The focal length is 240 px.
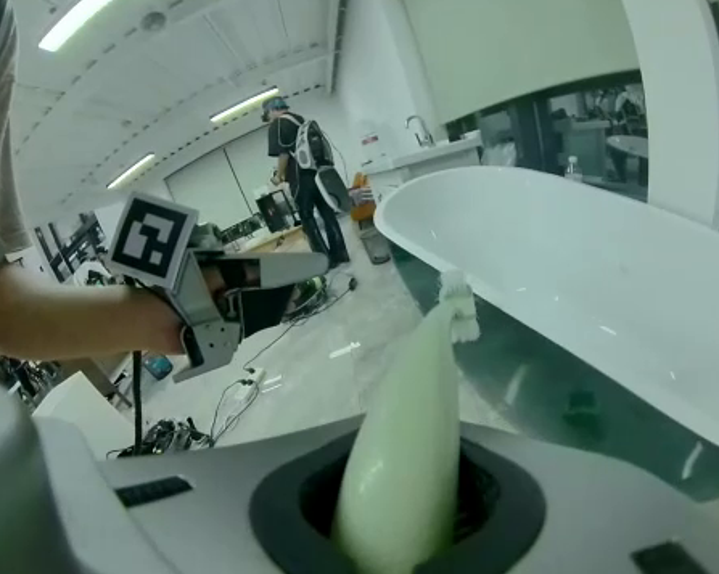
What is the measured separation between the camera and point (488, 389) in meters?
0.594

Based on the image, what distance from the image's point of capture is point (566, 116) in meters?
0.766

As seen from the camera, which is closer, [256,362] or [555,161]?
[555,161]

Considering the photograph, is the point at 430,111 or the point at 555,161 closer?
the point at 555,161

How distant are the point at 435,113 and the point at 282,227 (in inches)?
189.89

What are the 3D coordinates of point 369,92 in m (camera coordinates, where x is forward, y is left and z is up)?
(2.381, -0.034, 2.254)

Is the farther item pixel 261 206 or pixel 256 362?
pixel 261 206

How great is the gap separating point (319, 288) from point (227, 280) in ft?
5.153

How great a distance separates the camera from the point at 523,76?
0.710m

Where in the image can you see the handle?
(412,415)

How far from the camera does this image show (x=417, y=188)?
92.3 cm

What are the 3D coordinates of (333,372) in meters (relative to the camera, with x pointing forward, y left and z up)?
(1.151, 0.132, -0.413)

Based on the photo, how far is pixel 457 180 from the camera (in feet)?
3.048

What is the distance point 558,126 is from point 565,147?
11.6 cm

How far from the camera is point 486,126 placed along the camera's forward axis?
1267mm

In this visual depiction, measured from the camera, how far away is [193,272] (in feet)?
0.586

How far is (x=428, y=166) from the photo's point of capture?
41.56 inches

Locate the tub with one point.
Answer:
(645, 315)

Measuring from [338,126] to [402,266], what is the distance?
5520mm
